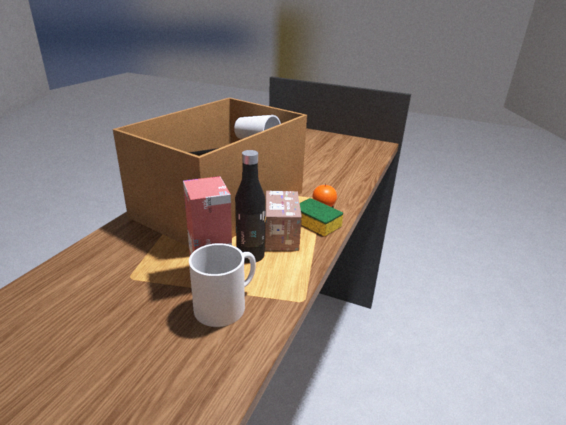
**Question:** Does point column 221, row 136 appear closer to the camera than the sponge near column 320, row 217 in this picture?
[A] Yes
[B] No
**Answer:** [B]

**Question:** Taking 100 cm as the threshold, is the mug near column 219, row 290 beyond it from the camera?
[A] No
[B] Yes
**Answer:** [A]

**Question:** Which is nearest the camera out of the box near column 207, row 212 and point column 441, row 367?
[A] point column 441, row 367
[B] the box near column 207, row 212
**Answer:** [B]

**Question:** Length of the straight line joining the sponge near column 320, row 217 and point column 297, row 279?
[A] 19.5 cm
[B] 9.2 cm
[C] 4.4 cm
[D] 2.1 cm
**Answer:** [A]

